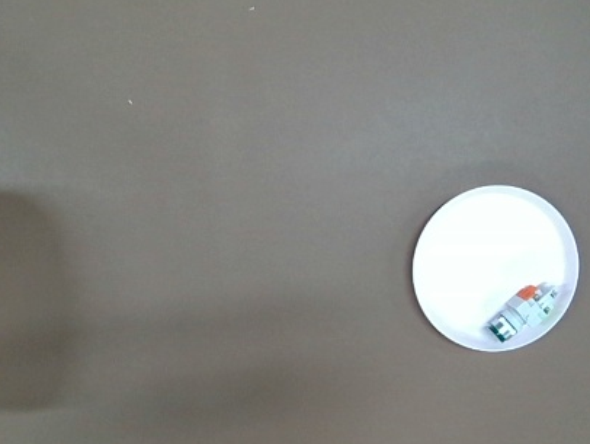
| the white plate @ column 497, row 240 physical width | 18.4 cm |
